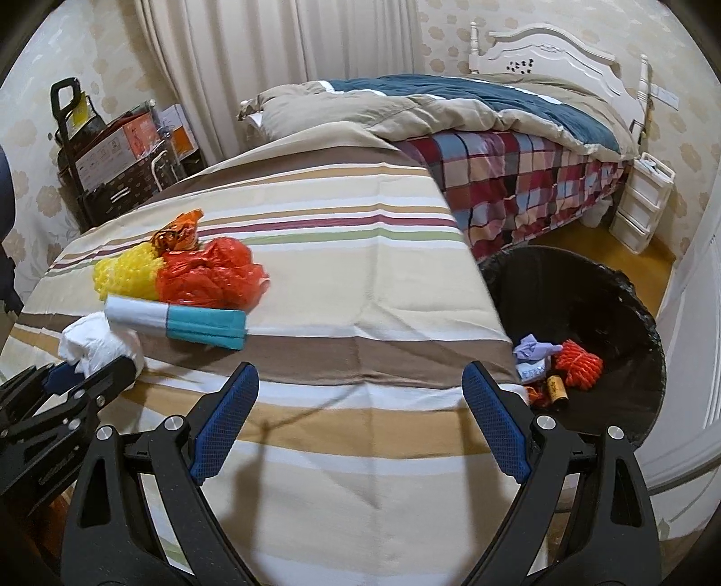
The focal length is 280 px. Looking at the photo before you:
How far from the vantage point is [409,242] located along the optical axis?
0.684 feet

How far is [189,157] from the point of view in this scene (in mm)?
1415

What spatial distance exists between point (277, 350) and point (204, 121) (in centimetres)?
199.2

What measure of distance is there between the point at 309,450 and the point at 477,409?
77 millimetres

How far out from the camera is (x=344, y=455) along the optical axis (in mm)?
110

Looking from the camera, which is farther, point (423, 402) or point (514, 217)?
point (514, 217)

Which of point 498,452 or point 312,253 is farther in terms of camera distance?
point 312,253

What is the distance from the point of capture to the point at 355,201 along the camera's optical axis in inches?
10.23

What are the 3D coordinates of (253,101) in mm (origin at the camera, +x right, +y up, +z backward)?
(-500, 874, -994)

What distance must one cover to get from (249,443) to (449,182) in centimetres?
54.5

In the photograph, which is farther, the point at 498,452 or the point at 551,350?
the point at 551,350

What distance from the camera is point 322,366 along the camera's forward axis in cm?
14.3

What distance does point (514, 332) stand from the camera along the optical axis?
0.33 metres

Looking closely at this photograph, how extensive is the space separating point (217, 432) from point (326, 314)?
103 millimetres

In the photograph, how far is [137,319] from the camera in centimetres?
12.1

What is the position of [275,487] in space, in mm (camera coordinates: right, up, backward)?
(-40, -90, -100)

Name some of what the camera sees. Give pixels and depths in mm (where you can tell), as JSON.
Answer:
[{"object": "small brown roll", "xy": [557, 390], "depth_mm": 268}, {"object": "orange mesh", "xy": [579, 363]}, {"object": "pale purple scrap", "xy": [534, 350], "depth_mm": 307}, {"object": "black bin", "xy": [631, 289]}]

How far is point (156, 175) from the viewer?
87.2 centimetres
